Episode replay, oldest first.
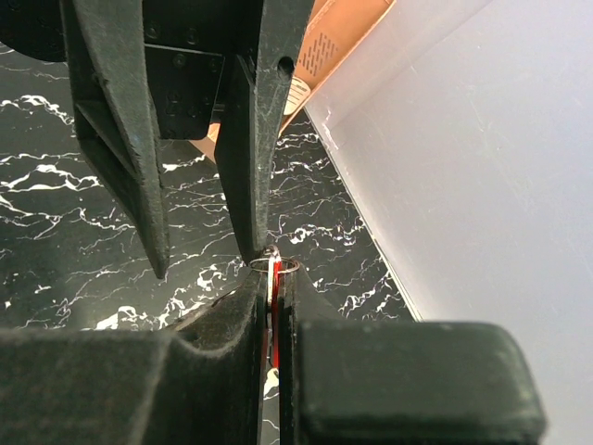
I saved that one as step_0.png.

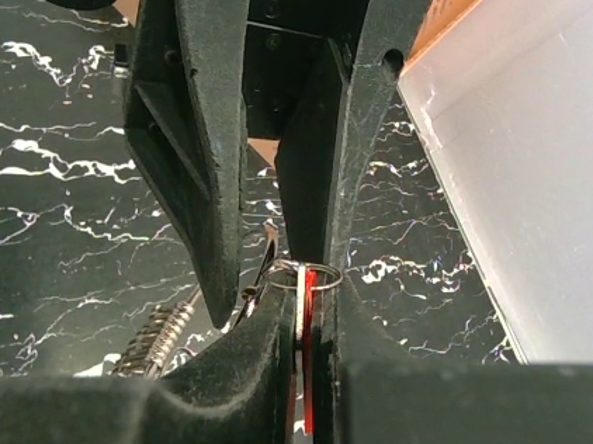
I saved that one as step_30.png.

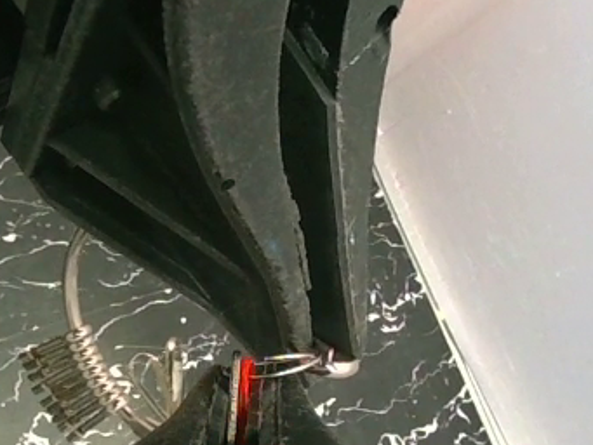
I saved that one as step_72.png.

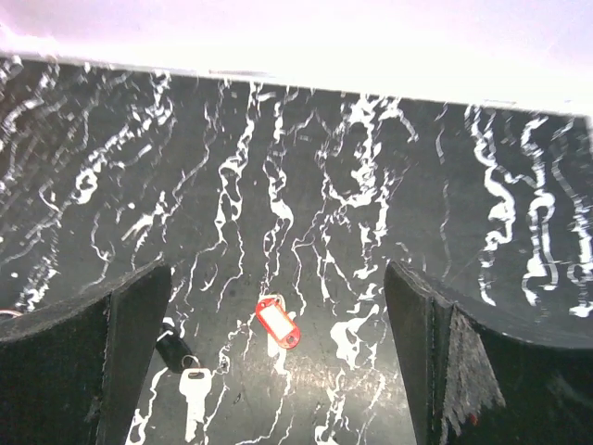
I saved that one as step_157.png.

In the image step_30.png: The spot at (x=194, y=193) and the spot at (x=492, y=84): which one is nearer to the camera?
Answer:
the spot at (x=194, y=193)
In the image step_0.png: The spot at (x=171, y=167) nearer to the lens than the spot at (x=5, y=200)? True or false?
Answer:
false
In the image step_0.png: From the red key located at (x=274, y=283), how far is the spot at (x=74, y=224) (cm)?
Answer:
44.1 centimeters
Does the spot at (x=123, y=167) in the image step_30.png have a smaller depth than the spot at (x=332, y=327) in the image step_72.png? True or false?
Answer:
false
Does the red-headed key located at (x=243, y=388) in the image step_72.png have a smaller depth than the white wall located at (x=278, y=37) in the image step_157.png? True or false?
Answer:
true
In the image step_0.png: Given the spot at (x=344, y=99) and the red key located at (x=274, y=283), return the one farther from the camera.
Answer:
the spot at (x=344, y=99)
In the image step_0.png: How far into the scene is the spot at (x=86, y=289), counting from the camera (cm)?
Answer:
44.8 centimeters
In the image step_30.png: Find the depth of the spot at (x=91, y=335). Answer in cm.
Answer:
49.1 centimeters
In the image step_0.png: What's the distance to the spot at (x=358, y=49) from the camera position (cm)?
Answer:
72.6 centimeters
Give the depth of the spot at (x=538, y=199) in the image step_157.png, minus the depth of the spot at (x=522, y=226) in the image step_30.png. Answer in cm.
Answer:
-37.0 centimeters
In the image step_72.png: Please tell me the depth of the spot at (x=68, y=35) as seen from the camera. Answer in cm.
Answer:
10.1 centimeters
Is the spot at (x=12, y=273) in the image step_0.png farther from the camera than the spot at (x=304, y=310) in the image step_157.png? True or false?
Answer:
true
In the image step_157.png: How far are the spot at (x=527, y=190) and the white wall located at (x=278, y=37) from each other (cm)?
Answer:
32.8 centimeters
